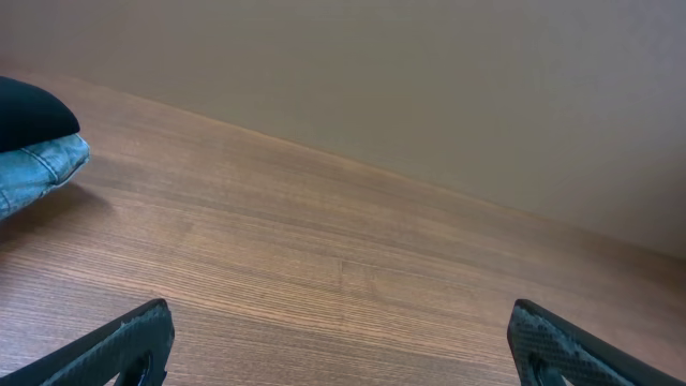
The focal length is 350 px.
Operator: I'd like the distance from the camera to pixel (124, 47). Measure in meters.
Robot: The distance between the lens and pixel (124, 47) is 0.518m.
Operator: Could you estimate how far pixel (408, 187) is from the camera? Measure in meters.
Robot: Judging by eye, pixel (408, 187) is 0.619m from the camera.
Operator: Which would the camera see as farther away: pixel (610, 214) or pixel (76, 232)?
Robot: Between pixel (610, 214) and pixel (76, 232), the greater distance from the camera belongs to pixel (610, 214).
